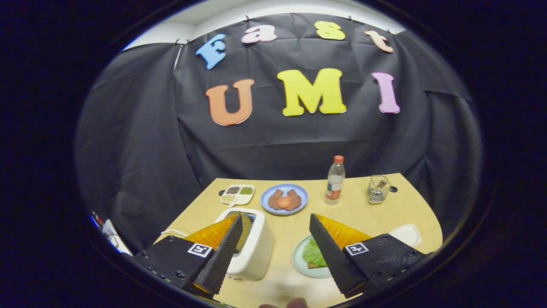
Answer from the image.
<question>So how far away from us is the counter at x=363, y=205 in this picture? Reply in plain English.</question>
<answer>The distance between the lens and the counter at x=363, y=205 is 457mm.</answer>
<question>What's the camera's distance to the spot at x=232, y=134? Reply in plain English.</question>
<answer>The photo places the spot at x=232, y=134 at a depth of 804mm.</answer>
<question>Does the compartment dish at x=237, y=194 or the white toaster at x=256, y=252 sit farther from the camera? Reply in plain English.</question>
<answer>Measured from the camera, the farther of the compartment dish at x=237, y=194 and the white toaster at x=256, y=252 is the compartment dish.</answer>
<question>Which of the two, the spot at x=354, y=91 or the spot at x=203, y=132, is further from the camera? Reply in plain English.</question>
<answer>Of the spot at x=354, y=91 and the spot at x=203, y=132, the one farther from the camera is the spot at x=203, y=132.</answer>
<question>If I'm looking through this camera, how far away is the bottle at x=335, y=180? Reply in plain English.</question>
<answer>Looking through the camera, the bottle at x=335, y=180 is about 467mm away.</answer>
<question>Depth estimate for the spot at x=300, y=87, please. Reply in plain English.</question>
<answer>The camera sees the spot at x=300, y=87 at a depth of 671mm.</answer>
